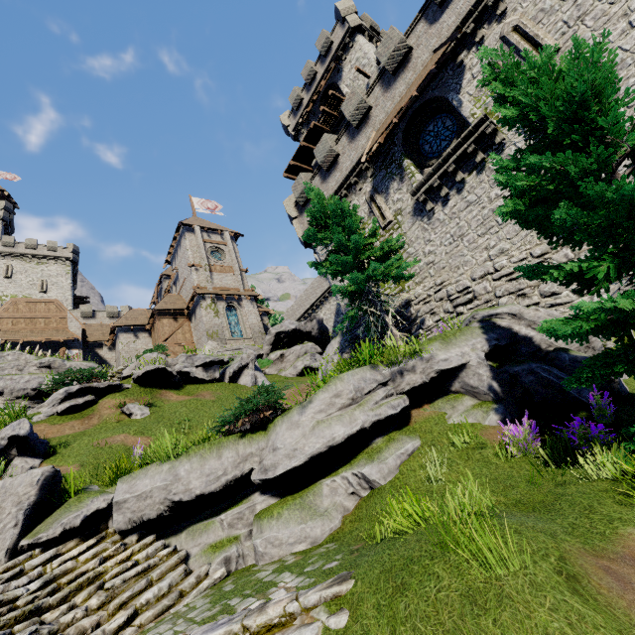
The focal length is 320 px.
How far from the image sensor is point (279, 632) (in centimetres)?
345

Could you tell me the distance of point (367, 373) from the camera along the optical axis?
8000mm

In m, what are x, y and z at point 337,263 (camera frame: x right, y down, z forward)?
(0.81, -2.16, 12.66)

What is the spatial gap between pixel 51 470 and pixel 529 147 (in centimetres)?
1227

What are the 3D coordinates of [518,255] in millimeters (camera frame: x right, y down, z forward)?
(7688, -2373, 12148)

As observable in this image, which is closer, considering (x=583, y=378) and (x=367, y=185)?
(x=583, y=378)

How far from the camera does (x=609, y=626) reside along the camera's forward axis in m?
2.36

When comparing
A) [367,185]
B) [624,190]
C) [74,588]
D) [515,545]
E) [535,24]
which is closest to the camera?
[515,545]

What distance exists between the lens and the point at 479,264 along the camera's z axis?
44.1ft

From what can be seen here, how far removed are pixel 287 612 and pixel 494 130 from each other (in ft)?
52.3

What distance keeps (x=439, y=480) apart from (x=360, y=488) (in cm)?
157

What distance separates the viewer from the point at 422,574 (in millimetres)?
3070

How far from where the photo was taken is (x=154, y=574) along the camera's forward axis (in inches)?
234

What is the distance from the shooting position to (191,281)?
32.0 m

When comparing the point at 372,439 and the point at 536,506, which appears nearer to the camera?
the point at 536,506

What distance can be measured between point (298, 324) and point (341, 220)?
51.1 feet

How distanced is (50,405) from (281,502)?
40.2 ft

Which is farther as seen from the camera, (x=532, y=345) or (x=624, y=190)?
(x=532, y=345)

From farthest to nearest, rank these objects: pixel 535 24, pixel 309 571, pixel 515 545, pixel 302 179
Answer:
pixel 302 179
pixel 535 24
pixel 309 571
pixel 515 545

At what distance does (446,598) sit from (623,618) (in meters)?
1.26

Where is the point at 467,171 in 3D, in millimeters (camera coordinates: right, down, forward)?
(6550, -6378, 13836)

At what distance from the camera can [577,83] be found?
4.15 meters

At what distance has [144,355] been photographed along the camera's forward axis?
1719 centimetres
